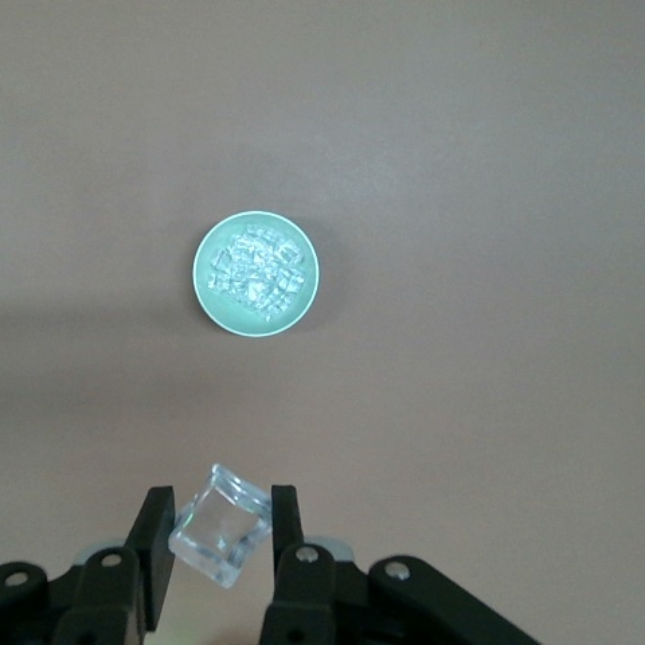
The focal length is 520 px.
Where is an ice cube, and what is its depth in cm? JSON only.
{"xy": [222, 528], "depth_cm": 16.4}
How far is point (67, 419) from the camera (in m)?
0.637
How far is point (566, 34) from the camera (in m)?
0.554
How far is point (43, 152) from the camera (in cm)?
58.0
